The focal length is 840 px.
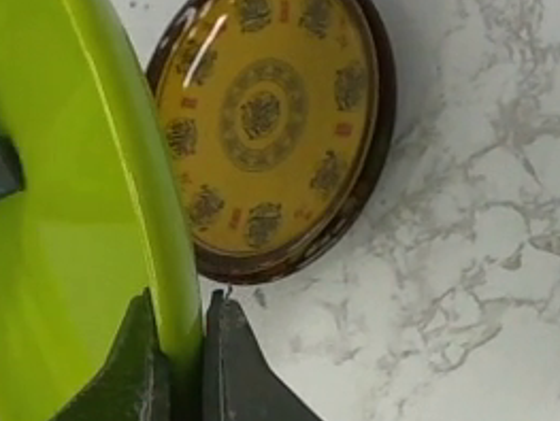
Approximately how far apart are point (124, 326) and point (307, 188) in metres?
0.256

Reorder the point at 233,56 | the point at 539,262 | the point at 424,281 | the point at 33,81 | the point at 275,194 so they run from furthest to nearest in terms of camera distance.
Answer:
the point at 233,56 > the point at 275,194 > the point at 424,281 > the point at 539,262 > the point at 33,81

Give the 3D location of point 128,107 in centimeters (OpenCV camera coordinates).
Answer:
(-2.0, -1.4, 10.9)

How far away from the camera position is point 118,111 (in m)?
0.109

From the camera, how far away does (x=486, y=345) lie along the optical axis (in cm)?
32.9

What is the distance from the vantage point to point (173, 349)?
113 millimetres

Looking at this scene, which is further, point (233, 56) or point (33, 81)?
point (233, 56)

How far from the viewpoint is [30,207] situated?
202 mm

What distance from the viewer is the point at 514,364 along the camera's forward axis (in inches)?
12.66

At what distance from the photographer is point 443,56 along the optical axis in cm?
35.7

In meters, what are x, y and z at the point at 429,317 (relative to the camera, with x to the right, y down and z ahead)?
(0.060, 0.044, 0.347)

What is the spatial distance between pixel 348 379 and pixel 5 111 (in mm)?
218

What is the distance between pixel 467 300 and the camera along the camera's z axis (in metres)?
0.337

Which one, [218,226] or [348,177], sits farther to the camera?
[218,226]

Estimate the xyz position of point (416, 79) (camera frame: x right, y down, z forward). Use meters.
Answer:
(0.058, -0.056, 0.364)

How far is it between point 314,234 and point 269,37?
0.350ft

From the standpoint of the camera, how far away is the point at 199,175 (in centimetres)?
42.4

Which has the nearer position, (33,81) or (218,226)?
(33,81)

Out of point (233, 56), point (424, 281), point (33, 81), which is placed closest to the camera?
point (33, 81)

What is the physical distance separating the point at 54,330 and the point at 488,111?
20.7 cm

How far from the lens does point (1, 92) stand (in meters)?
0.196

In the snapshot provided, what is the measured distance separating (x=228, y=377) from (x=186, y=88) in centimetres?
34.3
